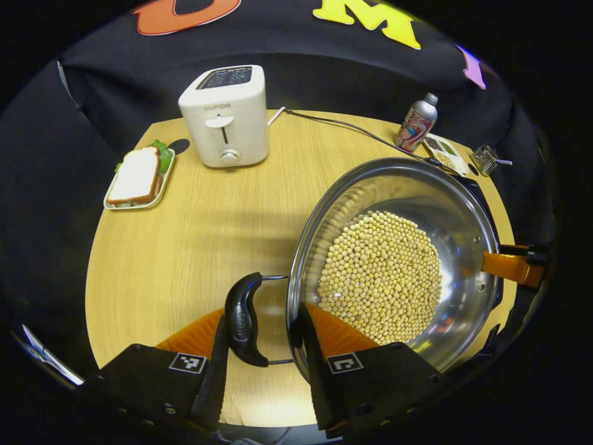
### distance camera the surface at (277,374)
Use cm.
16.0 cm

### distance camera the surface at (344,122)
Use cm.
37.1 cm

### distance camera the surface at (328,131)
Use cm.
34.4 cm

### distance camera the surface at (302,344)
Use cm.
10.9 cm

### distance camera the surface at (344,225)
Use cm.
20.5 cm

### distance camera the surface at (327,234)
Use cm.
18.7 cm

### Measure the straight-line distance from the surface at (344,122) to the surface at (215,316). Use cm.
44.3 cm

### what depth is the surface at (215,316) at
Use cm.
11.5 cm

